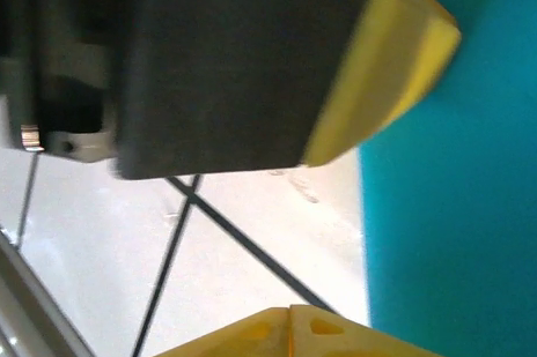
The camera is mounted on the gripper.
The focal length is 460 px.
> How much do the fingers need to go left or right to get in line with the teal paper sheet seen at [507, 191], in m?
0.05 right
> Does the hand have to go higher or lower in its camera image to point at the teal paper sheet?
up
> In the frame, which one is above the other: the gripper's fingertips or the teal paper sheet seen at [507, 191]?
the teal paper sheet seen at [507, 191]
